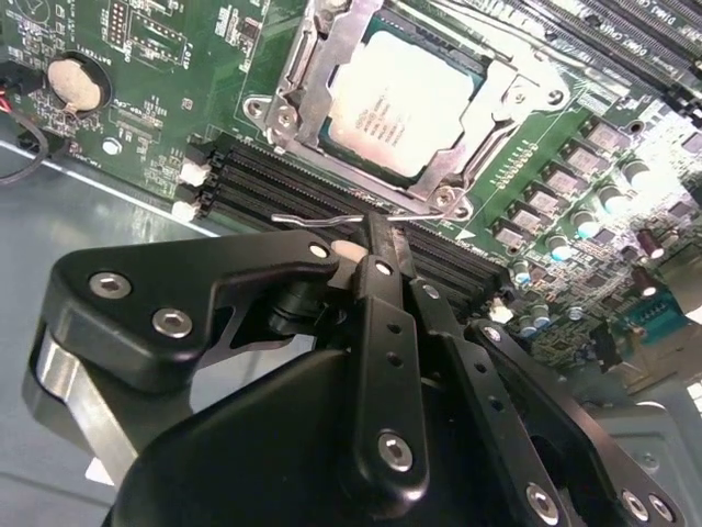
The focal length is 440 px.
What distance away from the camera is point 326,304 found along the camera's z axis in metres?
0.112

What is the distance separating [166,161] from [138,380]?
0.148 m

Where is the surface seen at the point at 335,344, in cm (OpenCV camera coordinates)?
(-0.3, 1.9, 10.1)

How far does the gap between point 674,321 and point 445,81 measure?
0.156 m

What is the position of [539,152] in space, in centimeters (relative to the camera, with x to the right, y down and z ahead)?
(7.3, -4.2, 16.6)

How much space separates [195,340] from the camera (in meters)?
0.069

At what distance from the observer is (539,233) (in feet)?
0.625

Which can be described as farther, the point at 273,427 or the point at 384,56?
the point at 384,56

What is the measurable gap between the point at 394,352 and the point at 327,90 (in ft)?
0.351

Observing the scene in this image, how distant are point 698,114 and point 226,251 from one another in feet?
0.491

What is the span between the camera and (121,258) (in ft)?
0.250

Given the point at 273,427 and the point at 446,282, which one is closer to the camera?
the point at 273,427

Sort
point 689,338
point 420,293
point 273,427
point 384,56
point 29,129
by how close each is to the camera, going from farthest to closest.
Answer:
point 689,338
point 29,129
point 384,56
point 420,293
point 273,427

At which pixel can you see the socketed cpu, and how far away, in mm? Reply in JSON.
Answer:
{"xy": [405, 101], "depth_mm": 153}

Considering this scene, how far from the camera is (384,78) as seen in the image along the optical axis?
0.487 ft

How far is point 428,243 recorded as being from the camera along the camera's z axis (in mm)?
199

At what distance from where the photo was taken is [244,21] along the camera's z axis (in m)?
0.150

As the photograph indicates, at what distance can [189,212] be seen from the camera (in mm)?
186
